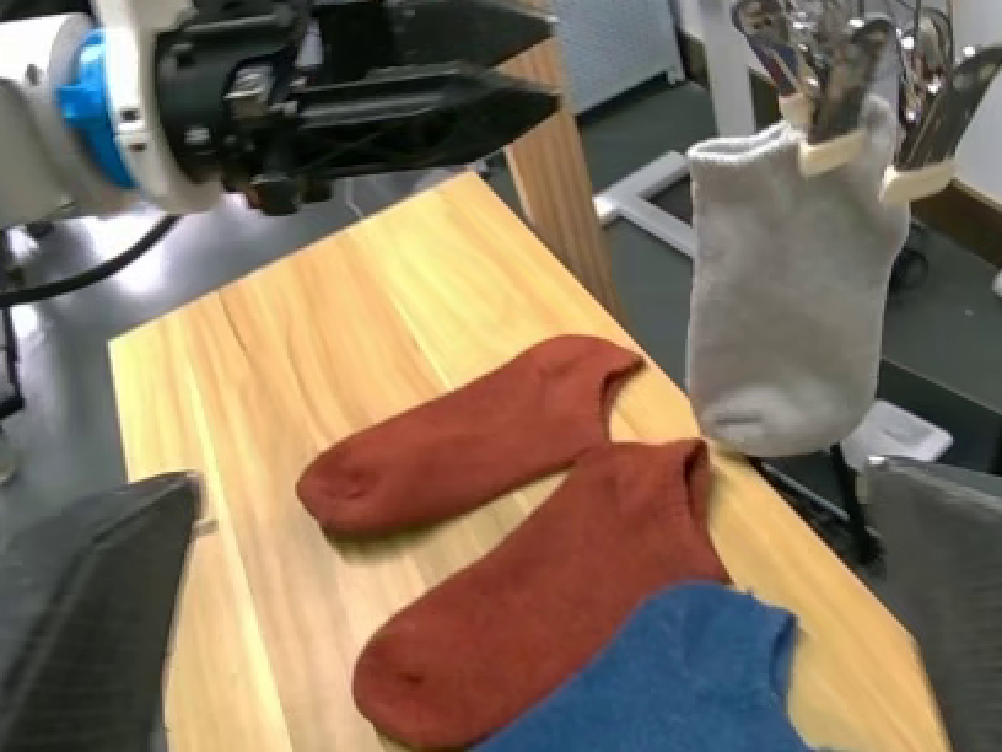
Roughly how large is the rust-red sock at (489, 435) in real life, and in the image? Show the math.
Physical size ≈ 18.9 cm
Edges: (318, 520), (642, 360)
Size in pixels = √((642 - 318)² + (520 - 360)²) = 361 px
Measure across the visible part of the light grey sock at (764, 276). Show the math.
Physical size ≈ 7.1 cm
Edges: (697, 276), (888, 278)
Size in pixels = √((888 - 697)² + (278 - 276)²) = 191 px
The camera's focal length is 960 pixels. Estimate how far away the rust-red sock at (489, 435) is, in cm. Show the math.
Distance from the camera = focal length · physical size / size in pixels = 960 · 18.9 / 361 = 50.3 cm
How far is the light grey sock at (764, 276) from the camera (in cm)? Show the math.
Distance from the camera = focal length · physical size / size in pixels = 960 · 7.1 / 191 = 35.7 cm
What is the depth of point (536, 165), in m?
0.627
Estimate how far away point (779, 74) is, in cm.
29.0
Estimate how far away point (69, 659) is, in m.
0.070
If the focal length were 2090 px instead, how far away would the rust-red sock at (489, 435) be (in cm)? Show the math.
Distance from the camera = focal length · physical size / size in pixels = 2090 · 18.9 / 361 = 109.4 cm
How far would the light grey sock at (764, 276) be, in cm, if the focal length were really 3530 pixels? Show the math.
Distance from the camera = focal length · physical size / size in pixels = 3530 · 7.1 / 191 = 131.2 cm
